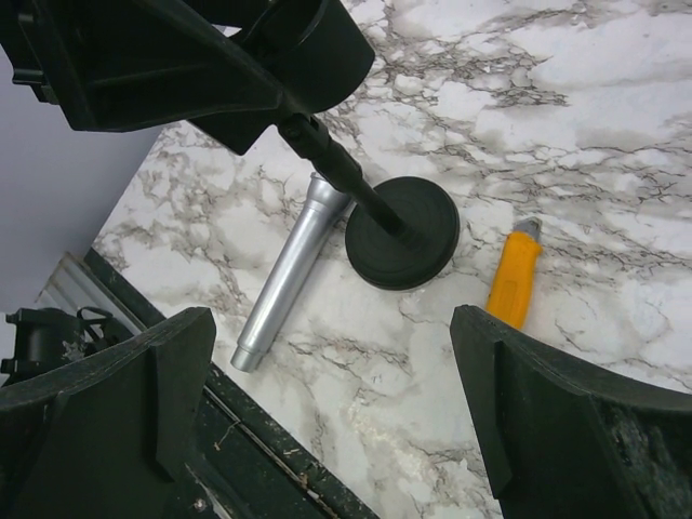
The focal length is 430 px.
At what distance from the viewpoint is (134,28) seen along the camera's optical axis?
0.154m

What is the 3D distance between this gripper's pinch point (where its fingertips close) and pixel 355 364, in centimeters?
24.3

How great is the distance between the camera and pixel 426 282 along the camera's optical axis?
14.73 inches

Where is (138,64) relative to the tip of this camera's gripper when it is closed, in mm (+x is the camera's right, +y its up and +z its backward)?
(-76, 97, -15)

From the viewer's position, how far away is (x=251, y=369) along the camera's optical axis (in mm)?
416

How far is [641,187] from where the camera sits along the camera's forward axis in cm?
31.7

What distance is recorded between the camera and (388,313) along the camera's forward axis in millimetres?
382

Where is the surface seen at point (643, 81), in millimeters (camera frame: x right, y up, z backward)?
(241, 147, -342)

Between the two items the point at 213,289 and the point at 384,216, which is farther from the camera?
the point at 213,289

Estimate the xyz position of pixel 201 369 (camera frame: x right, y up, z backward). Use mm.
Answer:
(-48, -35, -137)

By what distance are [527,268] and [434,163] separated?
143 millimetres

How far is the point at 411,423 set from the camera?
13.42 inches

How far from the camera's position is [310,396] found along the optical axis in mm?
391

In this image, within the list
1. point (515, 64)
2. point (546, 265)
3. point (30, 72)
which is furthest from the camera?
point (515, 64)

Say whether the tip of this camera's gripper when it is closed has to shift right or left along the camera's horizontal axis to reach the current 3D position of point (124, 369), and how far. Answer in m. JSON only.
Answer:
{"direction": "left", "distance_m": 0.043}

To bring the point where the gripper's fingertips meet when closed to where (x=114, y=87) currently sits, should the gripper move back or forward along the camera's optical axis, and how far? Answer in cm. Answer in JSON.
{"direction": "forward", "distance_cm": 2.3}

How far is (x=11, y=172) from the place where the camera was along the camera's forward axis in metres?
0.579

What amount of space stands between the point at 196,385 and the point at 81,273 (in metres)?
0.620

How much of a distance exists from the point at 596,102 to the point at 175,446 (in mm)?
397

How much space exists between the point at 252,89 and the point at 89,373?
5.50 inches

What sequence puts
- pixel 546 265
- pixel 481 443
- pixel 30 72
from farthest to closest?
pixel 546 265
pixel 30 72
pixel 481 443

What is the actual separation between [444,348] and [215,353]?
0.253 m

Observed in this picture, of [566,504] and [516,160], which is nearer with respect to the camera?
[566,504]

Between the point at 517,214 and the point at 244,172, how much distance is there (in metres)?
0.336

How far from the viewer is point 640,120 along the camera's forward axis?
1.094ft

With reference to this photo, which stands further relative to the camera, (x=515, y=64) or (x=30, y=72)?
(x=515, y=64)

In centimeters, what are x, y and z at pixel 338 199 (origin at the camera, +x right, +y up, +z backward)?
(-1.0, 6.0, -41.2)
